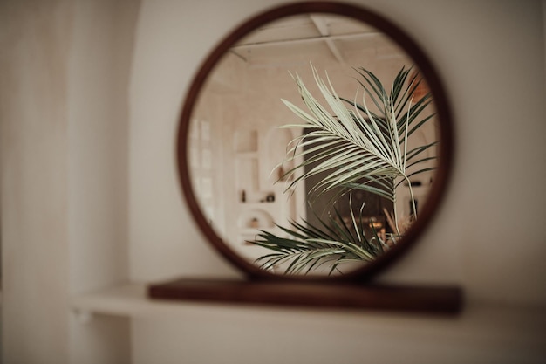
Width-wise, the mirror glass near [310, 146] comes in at 495 mm.
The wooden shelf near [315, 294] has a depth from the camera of 1016 mm.
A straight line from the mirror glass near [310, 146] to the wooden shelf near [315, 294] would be 285 mm long.
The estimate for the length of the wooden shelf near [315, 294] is 556 mm.
